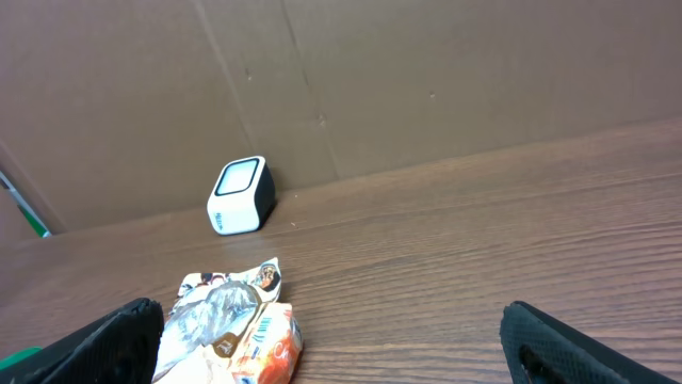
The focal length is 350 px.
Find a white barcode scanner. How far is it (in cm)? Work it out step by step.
Position in the image: (240, 206)
Edges: (207, 202), (274, 189)
Size in the image = √((274 - 207)² + (202 - 189)²) = 68 px
Real size ≈ 11.7 cm
Distance from the camera = focal length × real size / size in the image = 350 × 11.7 / 68 = 60.2 cm
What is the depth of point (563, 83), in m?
0.522
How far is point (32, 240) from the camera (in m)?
0.893
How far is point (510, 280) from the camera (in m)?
0.329
